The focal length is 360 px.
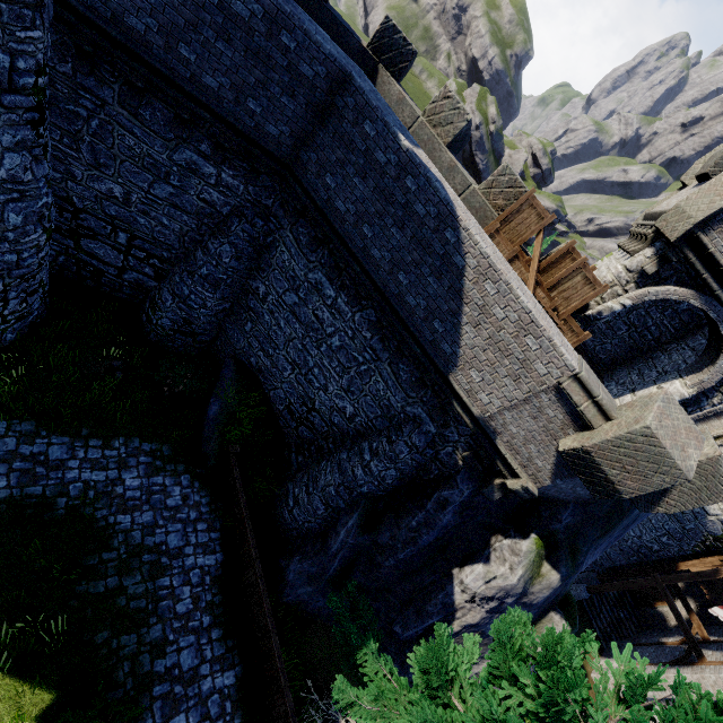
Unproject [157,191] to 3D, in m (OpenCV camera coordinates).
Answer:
(-5.81, -4.84, 10.30)

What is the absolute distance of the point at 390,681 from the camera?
24.2 ft

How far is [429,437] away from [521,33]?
92.2 m

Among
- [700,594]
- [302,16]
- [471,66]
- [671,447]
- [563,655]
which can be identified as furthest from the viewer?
[471,66]

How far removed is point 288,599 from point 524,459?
864 centimetres

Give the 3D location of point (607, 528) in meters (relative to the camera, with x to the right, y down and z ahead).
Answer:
(7.42, 5.03, 10.91)

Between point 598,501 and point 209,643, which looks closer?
point 209,643

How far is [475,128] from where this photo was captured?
54.5 meters

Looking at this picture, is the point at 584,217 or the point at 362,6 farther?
the point at 362,6

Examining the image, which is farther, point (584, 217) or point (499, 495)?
point (584, 217)

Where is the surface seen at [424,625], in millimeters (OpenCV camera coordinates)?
(1828, 7690, 10539)

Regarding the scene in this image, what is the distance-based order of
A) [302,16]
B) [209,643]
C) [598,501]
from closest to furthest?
[302,16] → [209,643] → [598,501]

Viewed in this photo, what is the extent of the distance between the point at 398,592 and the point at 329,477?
4.18 metres

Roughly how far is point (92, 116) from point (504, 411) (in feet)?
40.4

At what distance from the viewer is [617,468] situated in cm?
736

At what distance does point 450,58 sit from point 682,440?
88848 millimetres

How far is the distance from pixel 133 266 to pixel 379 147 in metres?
9.15

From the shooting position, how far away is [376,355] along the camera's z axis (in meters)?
10.7

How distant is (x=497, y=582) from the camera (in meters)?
10.2

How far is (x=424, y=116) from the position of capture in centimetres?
1147

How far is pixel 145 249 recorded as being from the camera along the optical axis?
11.7 meters

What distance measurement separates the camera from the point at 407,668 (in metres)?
11.6

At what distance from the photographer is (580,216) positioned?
71.8 meters
